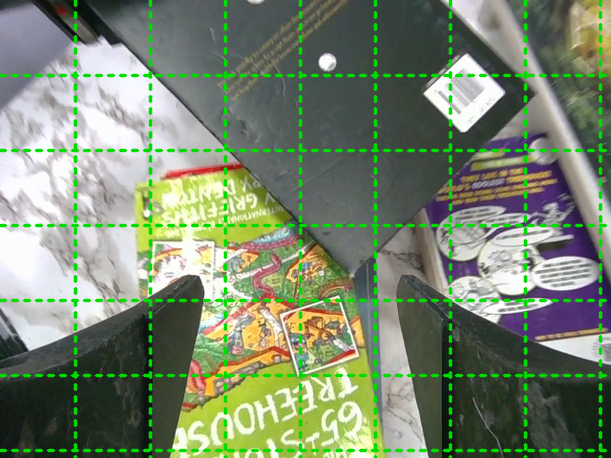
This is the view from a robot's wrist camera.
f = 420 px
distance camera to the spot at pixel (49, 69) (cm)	49.7
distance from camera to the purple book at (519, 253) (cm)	31.2
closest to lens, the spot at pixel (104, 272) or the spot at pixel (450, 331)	spot at pixel (450, 331)
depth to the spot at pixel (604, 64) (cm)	28.3
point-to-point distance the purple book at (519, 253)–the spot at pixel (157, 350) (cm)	29.1
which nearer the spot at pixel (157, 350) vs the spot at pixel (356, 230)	spot at pixel (157, 350)
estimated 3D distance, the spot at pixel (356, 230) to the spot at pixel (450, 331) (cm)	13.4
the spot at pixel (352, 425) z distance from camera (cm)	23.2
